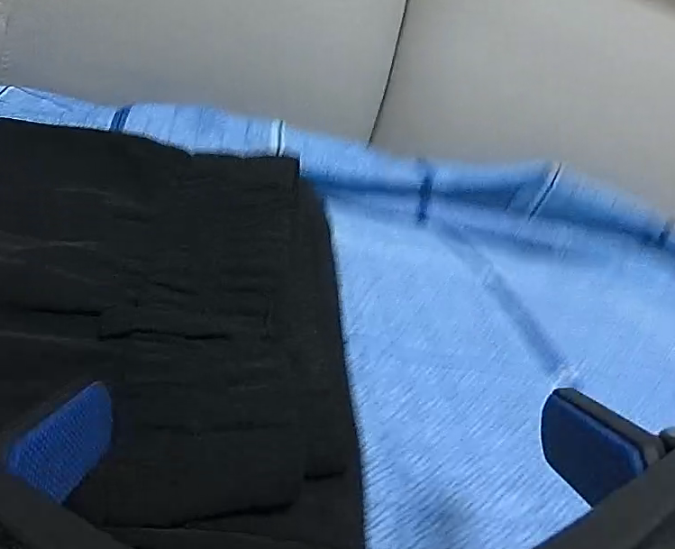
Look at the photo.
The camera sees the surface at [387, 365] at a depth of 0.247 m.
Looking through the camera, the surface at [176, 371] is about 0.160 m away.
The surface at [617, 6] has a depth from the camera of 0.508 m.
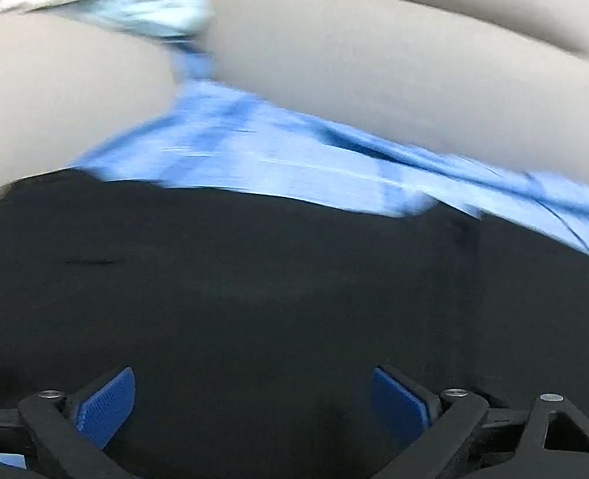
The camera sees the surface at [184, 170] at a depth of 0.400 m.
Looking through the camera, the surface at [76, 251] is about 0.234 m away.
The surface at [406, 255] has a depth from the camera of 0.270 m.
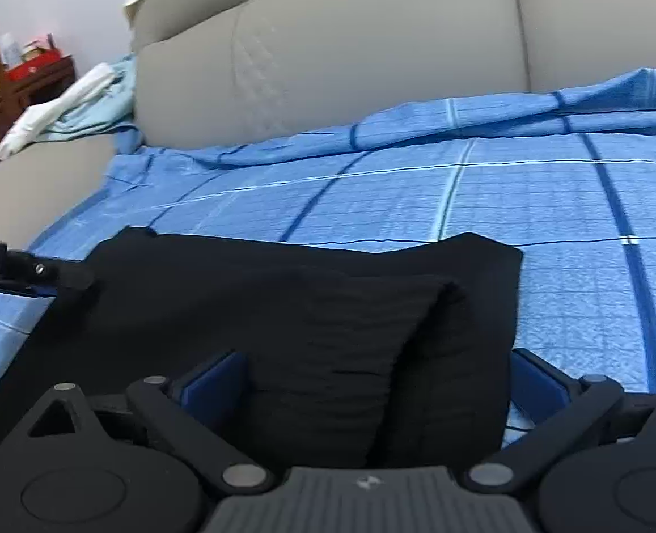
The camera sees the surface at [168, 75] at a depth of 0.629 m.
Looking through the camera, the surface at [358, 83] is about 0.458 m away.
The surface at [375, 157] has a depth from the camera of 0.371 m.
